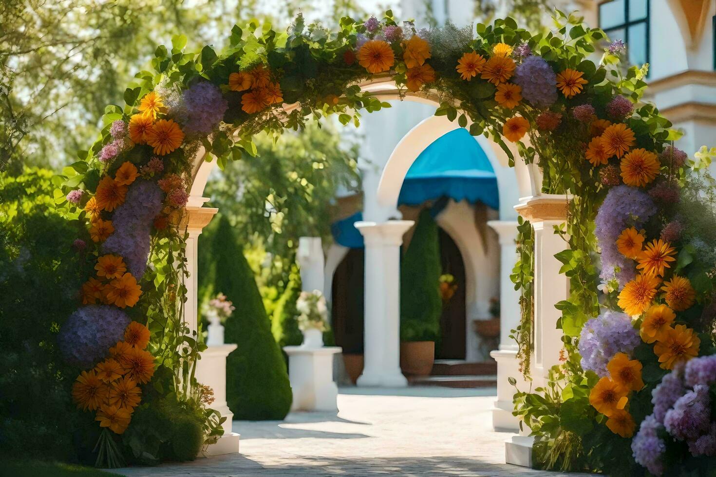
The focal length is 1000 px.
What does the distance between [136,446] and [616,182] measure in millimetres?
3606

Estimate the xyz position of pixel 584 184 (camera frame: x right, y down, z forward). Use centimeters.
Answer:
(153, -37, 675)

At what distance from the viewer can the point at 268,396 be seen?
10.8 meters

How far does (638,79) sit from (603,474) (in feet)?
8.74

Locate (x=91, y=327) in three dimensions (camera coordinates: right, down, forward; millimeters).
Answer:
(-1748, 583, 6551)

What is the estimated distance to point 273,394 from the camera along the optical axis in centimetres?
1082

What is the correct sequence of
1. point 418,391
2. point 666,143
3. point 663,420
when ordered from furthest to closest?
point 418,391 → point 666,143 → point 663,420

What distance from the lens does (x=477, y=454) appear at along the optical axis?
25.7ft

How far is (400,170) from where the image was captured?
13.9 m

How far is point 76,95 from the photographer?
48.1 ft

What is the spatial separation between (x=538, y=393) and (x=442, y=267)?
37.2 ft

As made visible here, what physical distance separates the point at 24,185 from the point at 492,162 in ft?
31.3

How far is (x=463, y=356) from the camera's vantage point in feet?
62.3

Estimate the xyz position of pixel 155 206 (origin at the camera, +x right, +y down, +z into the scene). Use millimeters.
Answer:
(-1398, -220, 6887)

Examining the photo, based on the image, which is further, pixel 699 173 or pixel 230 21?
pixel 230 21

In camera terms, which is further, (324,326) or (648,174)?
(324,326)

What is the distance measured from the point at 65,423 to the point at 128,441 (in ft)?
1.41

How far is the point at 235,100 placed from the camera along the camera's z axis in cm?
696

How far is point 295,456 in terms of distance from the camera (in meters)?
7.68

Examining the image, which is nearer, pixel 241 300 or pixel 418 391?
pixel 241 300

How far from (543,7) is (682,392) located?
10.2 meters

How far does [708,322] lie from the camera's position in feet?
19.5

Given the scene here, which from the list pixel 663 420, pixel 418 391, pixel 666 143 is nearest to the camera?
pixel 663 420
